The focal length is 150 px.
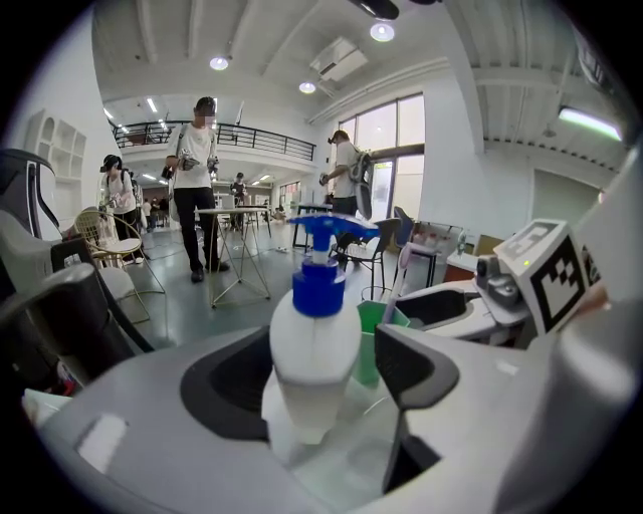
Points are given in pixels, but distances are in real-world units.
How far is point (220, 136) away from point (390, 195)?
18.593 ft

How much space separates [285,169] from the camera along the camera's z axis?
5332mm

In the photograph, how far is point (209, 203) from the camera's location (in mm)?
1120

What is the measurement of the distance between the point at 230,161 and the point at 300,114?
335.4 cm

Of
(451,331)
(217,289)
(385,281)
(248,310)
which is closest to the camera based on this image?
(451,331)

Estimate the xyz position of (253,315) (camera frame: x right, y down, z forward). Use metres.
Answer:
(-0.464, 0.394, 0.897)

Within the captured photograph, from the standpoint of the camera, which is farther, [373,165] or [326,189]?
[326,189]

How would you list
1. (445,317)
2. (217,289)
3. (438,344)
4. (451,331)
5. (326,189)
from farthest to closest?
(326,189)
(217,289)
(445,317)
(451,331)
(438,344)

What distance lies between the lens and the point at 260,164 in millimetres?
4584

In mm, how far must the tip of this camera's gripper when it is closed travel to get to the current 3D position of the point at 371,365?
96

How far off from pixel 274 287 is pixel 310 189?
18.354 feet

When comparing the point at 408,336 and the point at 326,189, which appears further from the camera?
the point at 326,189

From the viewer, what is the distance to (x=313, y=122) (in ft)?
16.71

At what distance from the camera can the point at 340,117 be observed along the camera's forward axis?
4.51 meters

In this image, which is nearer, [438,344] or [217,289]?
[438,344]

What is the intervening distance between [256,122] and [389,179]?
15.975 feet

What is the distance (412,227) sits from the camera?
5.285ft

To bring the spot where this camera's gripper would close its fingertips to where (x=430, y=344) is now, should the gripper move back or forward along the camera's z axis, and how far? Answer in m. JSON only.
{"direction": "back", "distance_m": 0.044}

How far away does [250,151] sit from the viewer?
4.12 m

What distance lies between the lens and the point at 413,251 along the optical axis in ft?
4.33

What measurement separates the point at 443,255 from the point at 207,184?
3.66m

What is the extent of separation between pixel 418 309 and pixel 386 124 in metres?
5.46

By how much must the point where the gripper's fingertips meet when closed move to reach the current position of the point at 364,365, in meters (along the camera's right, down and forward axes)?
(0.038, 0.076, 0.042)

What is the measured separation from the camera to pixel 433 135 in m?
2.48

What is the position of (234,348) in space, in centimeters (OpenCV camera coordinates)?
(-5.5, 5.7, 7.6)

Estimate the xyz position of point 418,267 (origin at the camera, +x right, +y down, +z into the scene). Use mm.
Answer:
(1493, 197, 2209)

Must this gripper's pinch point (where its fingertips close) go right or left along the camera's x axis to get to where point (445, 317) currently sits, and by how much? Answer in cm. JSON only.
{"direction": "right", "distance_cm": 14.2}
